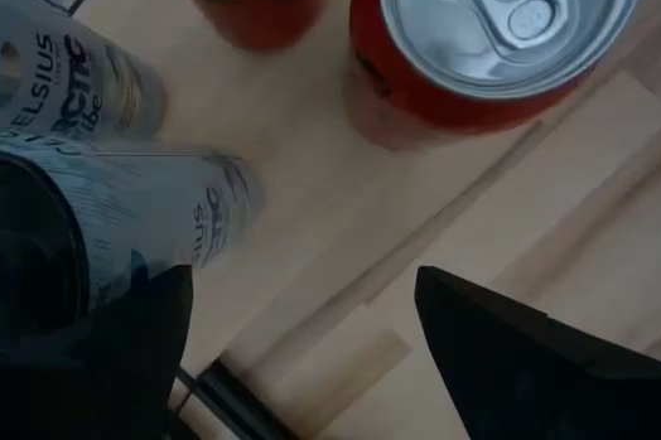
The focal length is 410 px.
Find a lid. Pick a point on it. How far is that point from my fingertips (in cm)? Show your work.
Where the fingertips would meet: pixel (313, 288), depth: about 11.0 cm
Lid: pixel (501, 42), depth: about 9.1 cm
Forward = object depth - fingertip depth = 9.1 - 11.0 = -1.9 cm
Right of the fingertips: about 4.1 cm
Down from the fingertips: about -5.8 cm
Distance = sqrt(forward^2 + right^2 + down^2) = sqrt((-1.9)^2 + 4.1^2 + (-5.8)^2) = 7.4 cm
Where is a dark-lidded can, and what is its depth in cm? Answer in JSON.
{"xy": [33, 223], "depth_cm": 8.9}
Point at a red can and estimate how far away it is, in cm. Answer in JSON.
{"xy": [263, 17], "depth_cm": 16.8}
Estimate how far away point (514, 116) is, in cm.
10.0
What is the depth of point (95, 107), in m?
0.16
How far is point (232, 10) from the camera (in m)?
0.16
